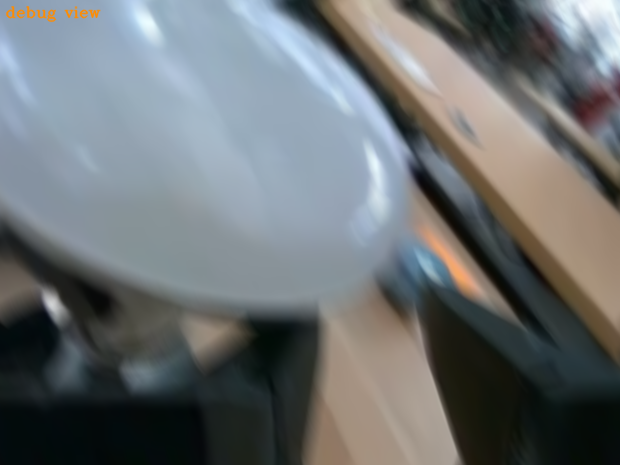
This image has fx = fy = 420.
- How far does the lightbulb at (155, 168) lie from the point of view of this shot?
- Depth: 7.3 cm.
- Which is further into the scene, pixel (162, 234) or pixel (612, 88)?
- Pixel (612, 88).
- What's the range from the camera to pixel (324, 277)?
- Roughly 8.4 cm from the viewpoint.
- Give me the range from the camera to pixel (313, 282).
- Somewhere near 8.3 cm.
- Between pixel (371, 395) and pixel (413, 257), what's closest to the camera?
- Pixel (371, 395) sits closer.
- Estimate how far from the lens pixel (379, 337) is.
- Its depth is about 32.1 cm.
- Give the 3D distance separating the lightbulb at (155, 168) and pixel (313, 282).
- Best guess: 3.5 cm.
